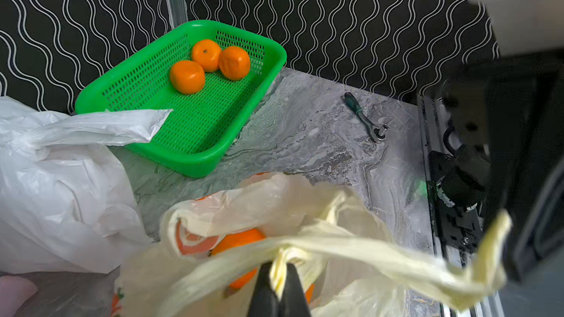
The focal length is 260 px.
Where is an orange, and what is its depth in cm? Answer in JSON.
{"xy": [187, 73], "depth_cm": 56.9}
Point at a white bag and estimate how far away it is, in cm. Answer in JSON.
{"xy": [43, 211], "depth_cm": 25.1}
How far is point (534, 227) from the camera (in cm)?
9.3
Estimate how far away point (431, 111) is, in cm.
67.0
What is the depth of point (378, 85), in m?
0.73
